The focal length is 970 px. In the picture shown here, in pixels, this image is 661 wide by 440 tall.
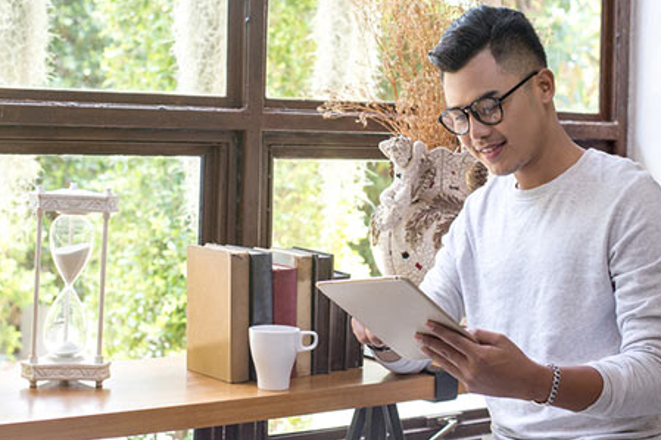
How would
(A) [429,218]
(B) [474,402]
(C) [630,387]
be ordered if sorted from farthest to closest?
1. (B) [474,402]
2. (A) [429,218]
3. (C) [630,387]

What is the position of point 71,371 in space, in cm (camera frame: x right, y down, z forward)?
(-51, 30, 191)

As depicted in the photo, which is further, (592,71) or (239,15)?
(592,71)

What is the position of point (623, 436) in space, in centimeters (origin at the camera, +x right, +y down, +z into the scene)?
(52, 38, 173)

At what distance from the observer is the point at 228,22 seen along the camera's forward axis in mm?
2395

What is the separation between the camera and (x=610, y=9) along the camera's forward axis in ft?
9.90

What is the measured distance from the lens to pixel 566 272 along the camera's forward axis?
5.89 feet

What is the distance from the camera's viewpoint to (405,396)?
2.07m

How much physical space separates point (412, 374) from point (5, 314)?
0.94 m

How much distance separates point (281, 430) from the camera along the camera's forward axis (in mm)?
2547

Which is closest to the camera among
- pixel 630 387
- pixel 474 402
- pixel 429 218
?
pixel 630 387

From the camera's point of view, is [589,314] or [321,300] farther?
[321,300]

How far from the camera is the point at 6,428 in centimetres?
163

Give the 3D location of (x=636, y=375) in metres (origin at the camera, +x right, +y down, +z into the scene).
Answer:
(0.50, 0.25, 1.58)

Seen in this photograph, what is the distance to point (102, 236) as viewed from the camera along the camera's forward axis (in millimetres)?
2124

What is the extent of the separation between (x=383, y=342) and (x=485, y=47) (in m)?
0.61

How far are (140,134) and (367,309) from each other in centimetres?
83

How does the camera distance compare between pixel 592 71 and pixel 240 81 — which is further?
pixel 592 71

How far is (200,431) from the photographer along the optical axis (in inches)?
95.2

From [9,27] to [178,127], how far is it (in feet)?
1.45

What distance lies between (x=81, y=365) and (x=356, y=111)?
1032mm

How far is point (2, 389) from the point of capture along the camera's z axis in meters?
1.88

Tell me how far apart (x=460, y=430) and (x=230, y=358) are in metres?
1.06
